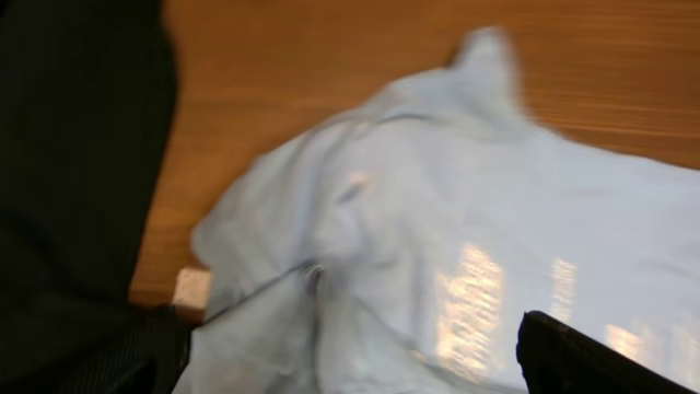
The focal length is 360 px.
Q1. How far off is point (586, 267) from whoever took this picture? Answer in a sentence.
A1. Its depth is about 29.7 cm.

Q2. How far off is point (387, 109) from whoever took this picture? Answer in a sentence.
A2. Its depth is about 29.4 cm.

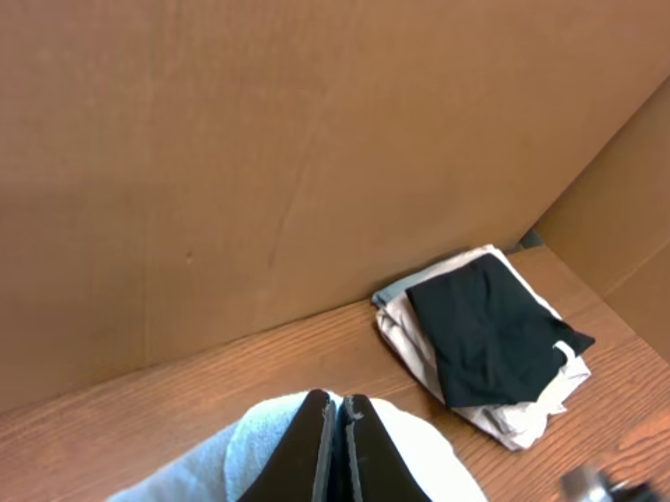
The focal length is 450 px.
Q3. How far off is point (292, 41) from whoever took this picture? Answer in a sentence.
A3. Its depth is about 32.4 cm.

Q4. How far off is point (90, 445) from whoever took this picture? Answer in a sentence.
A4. Its depth is about 52.1 cm.

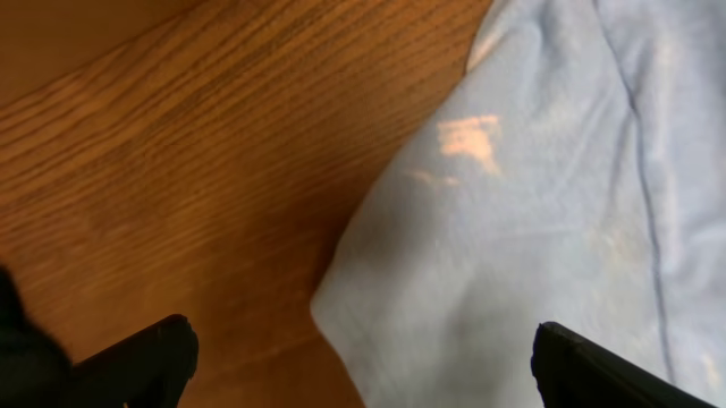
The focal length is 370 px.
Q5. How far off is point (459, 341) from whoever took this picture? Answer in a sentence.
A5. Its depth is about 15.8 cm.

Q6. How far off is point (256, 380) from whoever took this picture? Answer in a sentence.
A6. Its depth is about 17.0 cm.

